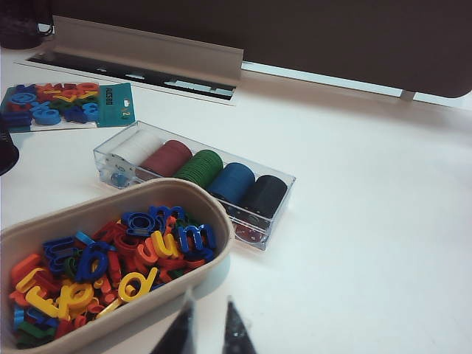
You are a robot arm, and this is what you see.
Would a 20 centimetres advance of the TCP along its approach vector fall short of the beige tray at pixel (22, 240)? True or false?
Answer: false
Which way to the beige tray from the tool tip, left or right?
Answer: left
